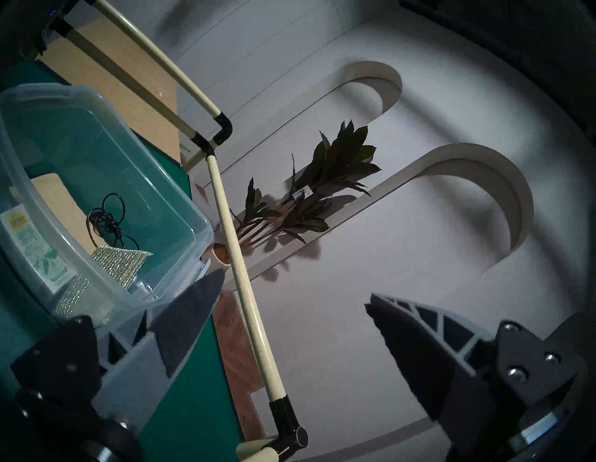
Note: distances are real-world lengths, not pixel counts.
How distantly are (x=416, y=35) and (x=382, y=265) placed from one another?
229.8 centimetres

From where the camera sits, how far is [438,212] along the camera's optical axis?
1.52 m

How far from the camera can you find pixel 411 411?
107.7 cm

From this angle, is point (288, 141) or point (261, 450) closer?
point (261, 450)

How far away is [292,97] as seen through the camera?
7.368ft

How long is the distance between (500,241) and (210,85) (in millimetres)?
2935

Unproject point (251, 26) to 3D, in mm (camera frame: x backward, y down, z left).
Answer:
(-1901, -1961, 418)

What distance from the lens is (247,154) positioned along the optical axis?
2519 mm

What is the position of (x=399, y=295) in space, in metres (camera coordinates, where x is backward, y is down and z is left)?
(-1.469, 0.440, -0.700)

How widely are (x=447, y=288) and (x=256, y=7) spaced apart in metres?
2.82

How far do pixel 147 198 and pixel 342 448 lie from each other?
1686 millimetres

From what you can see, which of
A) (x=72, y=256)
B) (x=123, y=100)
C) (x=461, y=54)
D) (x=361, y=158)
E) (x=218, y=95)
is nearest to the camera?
(x=72, y=256)

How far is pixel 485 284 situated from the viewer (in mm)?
1120

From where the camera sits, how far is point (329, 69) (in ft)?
7.09

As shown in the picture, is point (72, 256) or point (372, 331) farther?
point (372, 331)

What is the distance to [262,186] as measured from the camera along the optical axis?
7.533 feet

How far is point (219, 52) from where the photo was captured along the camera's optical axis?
6.571ft
